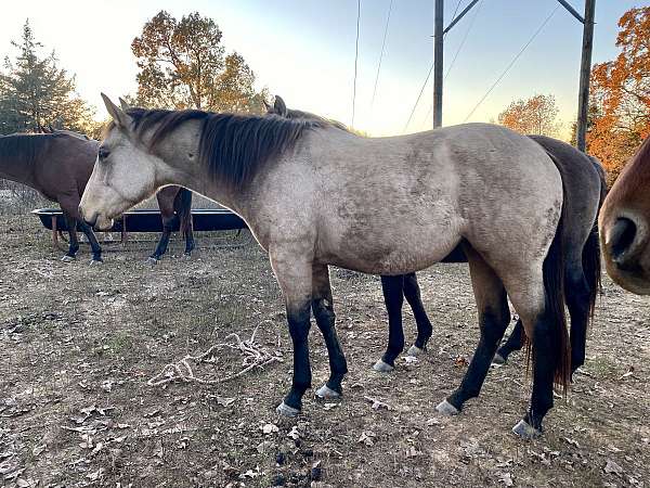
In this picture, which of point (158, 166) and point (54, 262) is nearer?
point (158, 166)

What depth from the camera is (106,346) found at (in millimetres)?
3697

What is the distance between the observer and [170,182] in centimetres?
276

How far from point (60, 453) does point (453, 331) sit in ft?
11.6

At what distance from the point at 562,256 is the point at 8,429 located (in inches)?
149

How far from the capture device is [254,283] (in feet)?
18.9

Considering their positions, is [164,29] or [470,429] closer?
[470,429]

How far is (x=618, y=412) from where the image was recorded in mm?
2576

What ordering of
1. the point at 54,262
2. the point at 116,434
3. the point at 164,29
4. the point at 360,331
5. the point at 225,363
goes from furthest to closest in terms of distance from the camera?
the point at 164,29, the point at 54,262, the point at 360,331, the point at 225,363, the point at 116,434

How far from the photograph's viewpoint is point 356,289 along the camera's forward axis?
5516 millimetres

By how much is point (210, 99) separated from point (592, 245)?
22613mm

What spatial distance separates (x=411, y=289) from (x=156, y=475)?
2438 mm

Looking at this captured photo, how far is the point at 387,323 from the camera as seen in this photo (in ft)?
14.0

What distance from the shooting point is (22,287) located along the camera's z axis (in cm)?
537

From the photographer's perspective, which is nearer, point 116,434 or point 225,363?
point 116,434

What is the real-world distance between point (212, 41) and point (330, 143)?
23.7 metres

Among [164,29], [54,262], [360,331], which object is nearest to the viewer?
[360,331]

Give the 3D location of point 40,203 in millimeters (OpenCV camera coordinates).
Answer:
(-10635, -1519, 13750)

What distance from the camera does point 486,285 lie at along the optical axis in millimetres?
2613

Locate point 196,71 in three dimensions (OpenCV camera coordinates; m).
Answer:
(-7.56, -10.18, 21.66)

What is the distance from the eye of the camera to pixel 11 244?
25.1ft

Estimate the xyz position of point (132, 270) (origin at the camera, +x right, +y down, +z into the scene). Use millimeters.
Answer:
(-3363, 464, 6430)

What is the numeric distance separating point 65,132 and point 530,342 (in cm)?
823
